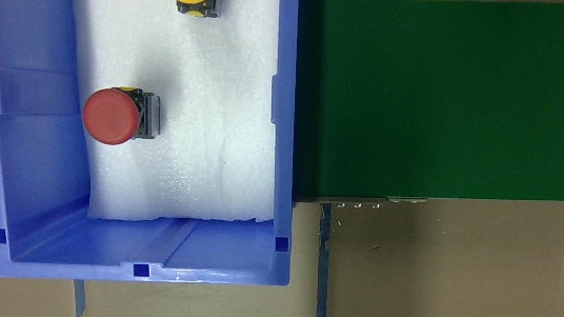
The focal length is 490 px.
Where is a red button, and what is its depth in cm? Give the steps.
Position in the image: (109, 110)
Edge pixels: (91, 96), (131, 136)
Size in pixels = sqrt((131 - 91)**2 + (136 - 96)**2) = 57 px
Actual size ~ 3.8 cm
Distance = focal length * actual size / size in pixels = 490 * 3.8 / 57 = 32.7 cm
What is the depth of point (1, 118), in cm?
31.7
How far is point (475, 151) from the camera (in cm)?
38.0
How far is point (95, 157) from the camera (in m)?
0.420
